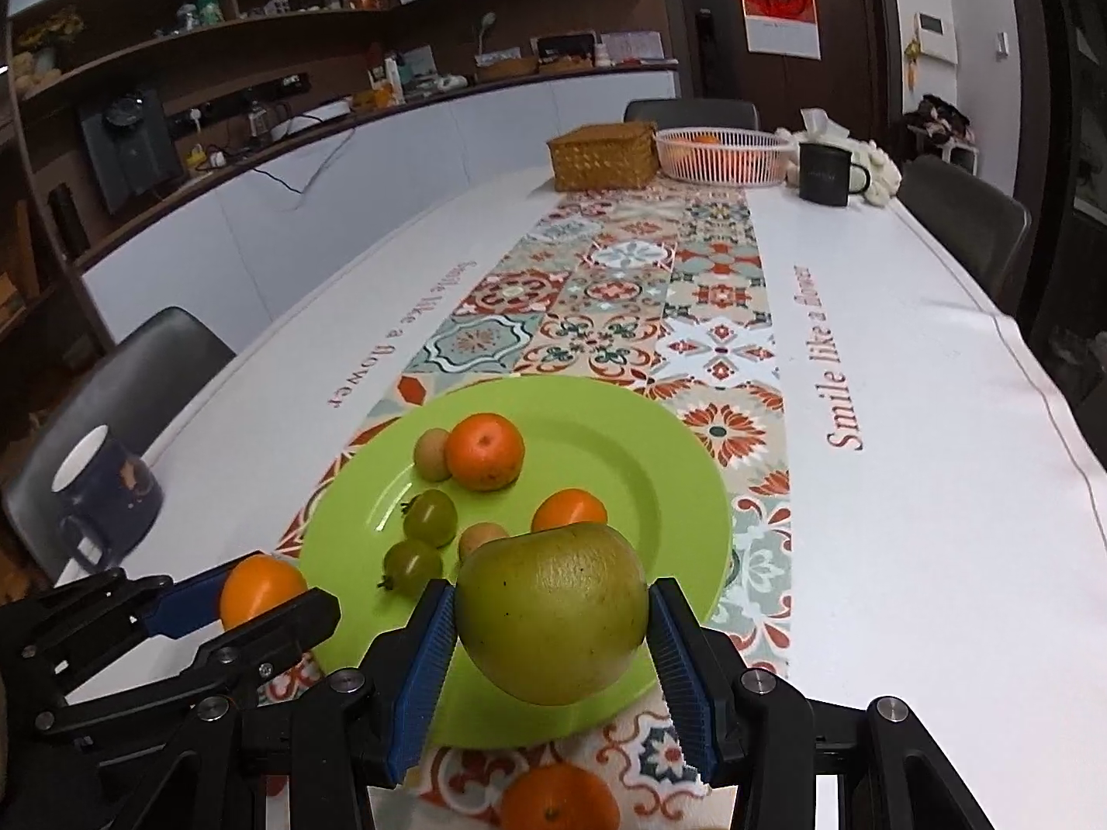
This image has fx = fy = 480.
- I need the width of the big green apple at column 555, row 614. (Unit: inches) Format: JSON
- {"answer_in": 1.8}
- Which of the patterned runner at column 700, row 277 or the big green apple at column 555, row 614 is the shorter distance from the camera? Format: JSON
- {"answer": "big green apple"}
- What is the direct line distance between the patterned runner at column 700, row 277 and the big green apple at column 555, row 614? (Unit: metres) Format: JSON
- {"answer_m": 0.411}
